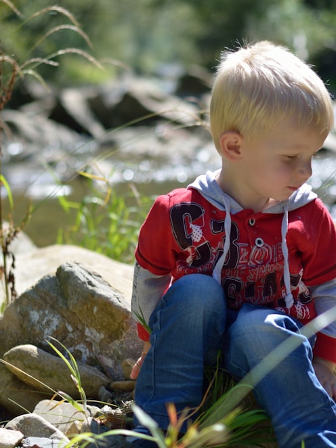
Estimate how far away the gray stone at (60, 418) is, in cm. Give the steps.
Endpoints: (39, 402), (82, 431)
True size ≈ 14.9 cm
Apparent size = √((82 - 39)² + (431 - 402)²) = 52 px
Focal length ≈ 750 px
Depth = focal length × true size / apparent size = 750 × 14.9 / 52 = 214.9 cm
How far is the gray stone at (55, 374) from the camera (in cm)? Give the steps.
Endpoints: (2, 357), (98, 391)
True size ≈ 32.3 cm
Apparent size = √((98 - 2)² + (391 - 357)²) = 102 px
Depth = focal length × true size / apparent size = 750 × 32.3 / 102 = 237.5 cm
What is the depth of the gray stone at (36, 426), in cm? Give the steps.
Endpoints: (5, 426), (61, 431)
True size ≈ 15.3 cm
Apparent size = √((61 - 5)² + (431 - 426)²) = 56 px
Depth = focal length × true size / apparent size = 750 × 15.3 / 56 = 204.9 cm
